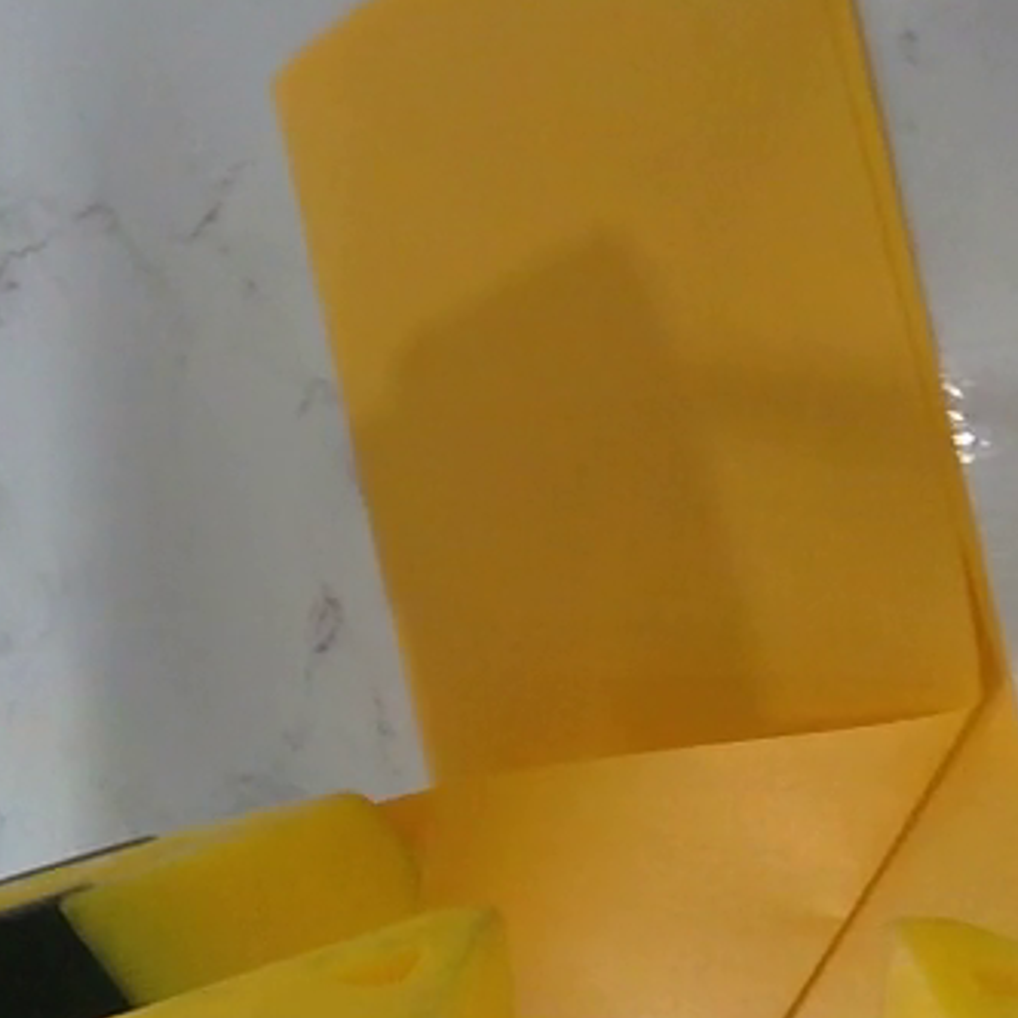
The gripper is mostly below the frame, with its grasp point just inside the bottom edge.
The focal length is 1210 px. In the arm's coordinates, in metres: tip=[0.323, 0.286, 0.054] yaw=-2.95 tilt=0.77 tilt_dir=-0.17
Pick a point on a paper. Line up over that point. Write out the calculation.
Paper: at (633, 378)
Where the gripper would land: (967, 815)
Offset right in the picture ≈ -0.046 m
Offset up in the picture ≈ 0.042 m
Picture right, in the arm's axes = (cos(yaw), sin(yaw)) = (cos(-2.95), sin(-2.95)) = (-0.982, -0.190)
Picture up, in the arm's axes = (-sin(yaw), cos(yaw)) = (0.190, -0.982)
Move = offset right × picture right + offset up × picture up = -0.046 × (-0.982, -0.190) + 0.042 × (0.190, -0.982) = (0.053, -0.033) m
Target = tip + move = (0.323, 0.286) + (0.053, -0.033) = (0.376, 0.253) m
Distance to move = √(0.053² + (-0.033)²) = 0.062 m
Lined up to begin with (within 0.02 m)? 0.062 ≥ 0.02, so no
